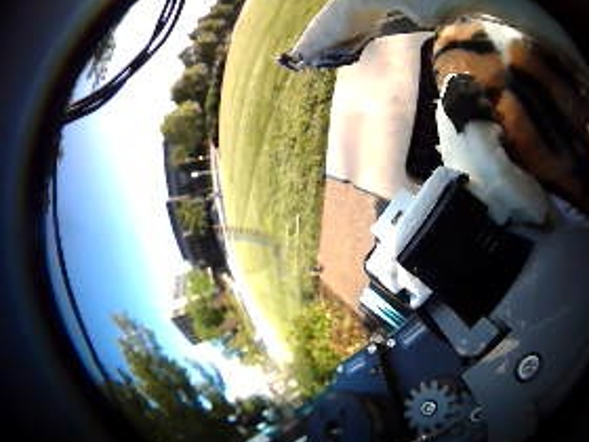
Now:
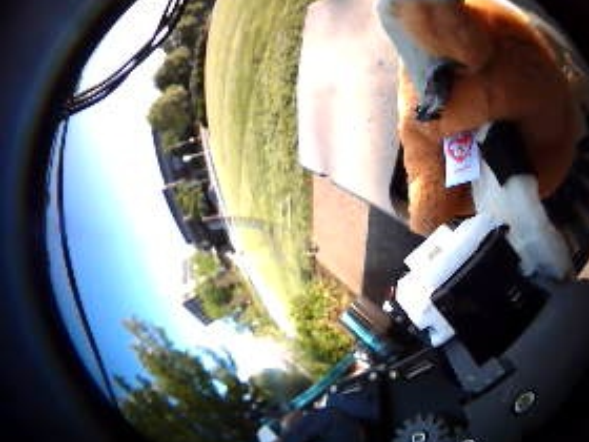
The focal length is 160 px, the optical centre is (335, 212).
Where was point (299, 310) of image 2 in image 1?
[299, 329]
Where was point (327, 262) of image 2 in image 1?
[330, 281]
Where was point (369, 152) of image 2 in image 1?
[385, 159]
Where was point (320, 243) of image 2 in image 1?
[326, 262]
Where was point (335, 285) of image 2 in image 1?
[338, 306]
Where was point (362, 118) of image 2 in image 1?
[381, 136]
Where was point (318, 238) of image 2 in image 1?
[324, 257]
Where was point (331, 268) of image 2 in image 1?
[334, 288]
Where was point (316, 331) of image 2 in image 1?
[316, 351]
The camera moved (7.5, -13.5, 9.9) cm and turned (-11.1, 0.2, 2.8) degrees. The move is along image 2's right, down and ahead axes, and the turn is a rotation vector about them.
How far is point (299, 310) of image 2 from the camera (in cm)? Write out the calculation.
Match in image 1: (299, 329)
Lens distortion: too large to triangulate
Depth by eye ≈ 183.4 cm
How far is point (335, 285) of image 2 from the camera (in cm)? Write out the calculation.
Match in image 1: (338, 306)
Lens distortion: too large to triangulate
Depth by eye ≈ 203.8 cm
